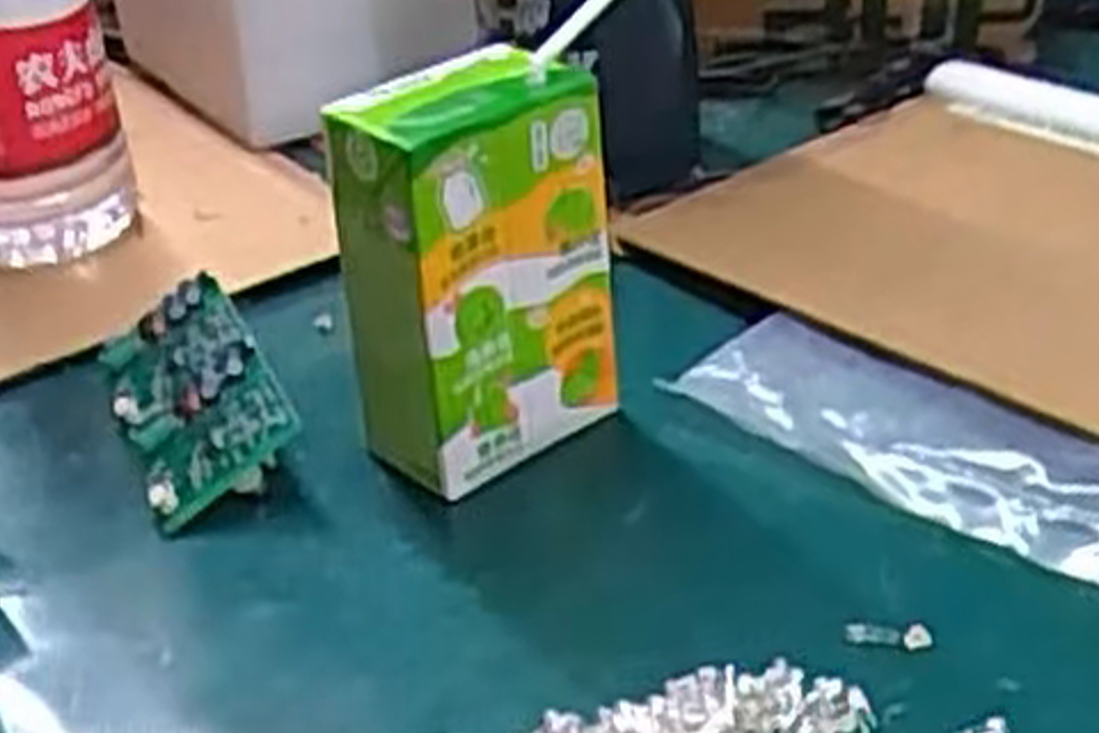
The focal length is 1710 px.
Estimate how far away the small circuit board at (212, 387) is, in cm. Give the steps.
Edge pixels: (165, 292), (260, 494)
Actual size ≈ 6.6 cm
Size in pixels = sqrt((260 - 165)^2 + (494 - 292)^2) = 223 px
Depth = focal length * actual size / size in pixels = 1710 * 6.6 / 223 = 50.6 cm
